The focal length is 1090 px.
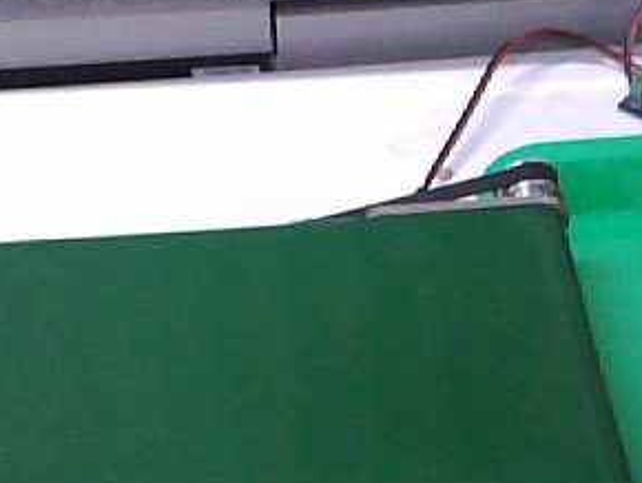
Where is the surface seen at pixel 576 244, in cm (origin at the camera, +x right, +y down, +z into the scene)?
(11.8, 0.2, 51.2)

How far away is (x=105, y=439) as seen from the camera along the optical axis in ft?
1.223

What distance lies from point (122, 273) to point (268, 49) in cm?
23.0

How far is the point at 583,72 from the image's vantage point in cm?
60.0

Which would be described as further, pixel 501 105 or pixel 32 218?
pixel 501 105

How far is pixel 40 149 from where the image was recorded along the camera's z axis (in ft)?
1.894

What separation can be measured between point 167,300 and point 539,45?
0.296 m

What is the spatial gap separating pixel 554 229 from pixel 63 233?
0.790ft

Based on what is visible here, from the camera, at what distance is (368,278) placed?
0.418 metres

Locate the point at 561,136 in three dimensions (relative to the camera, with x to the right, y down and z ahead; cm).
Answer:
(12.1, -5.3, 56.7)

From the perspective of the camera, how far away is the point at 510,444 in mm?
365

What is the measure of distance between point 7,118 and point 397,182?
0.217m

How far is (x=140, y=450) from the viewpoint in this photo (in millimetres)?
369

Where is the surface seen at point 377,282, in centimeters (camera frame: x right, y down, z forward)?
(2.2, 1.6, 41.7)

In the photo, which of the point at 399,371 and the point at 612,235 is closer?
the point at 399,371

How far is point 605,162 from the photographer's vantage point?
1.674 feet

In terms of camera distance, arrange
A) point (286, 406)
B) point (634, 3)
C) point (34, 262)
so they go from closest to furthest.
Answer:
1. point (286, 406)
2. point (34, 262)
3. point (634, 3)

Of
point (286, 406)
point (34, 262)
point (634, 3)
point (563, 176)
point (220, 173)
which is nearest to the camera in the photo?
point (286, 406)

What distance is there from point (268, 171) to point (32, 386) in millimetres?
208

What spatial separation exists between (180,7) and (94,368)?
10.35 inches

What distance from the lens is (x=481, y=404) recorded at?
37.7 centimetres

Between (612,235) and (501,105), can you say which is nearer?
(612,235)

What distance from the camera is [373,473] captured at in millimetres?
360
